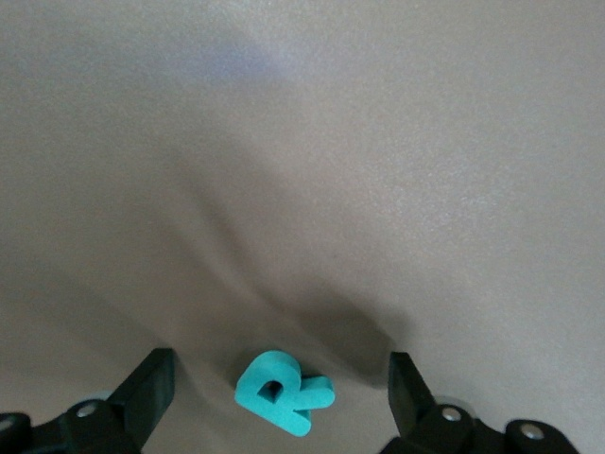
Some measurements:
the surface at [251, 403] depth estimate = 14 cm
depth reading for the surface at [72, 287] = 14 cm
closer one (the surface at [108, 97], the surface at [485, 379]) = the surface at [108, 97]
the surface at [361, 325] camera range = 14 cm
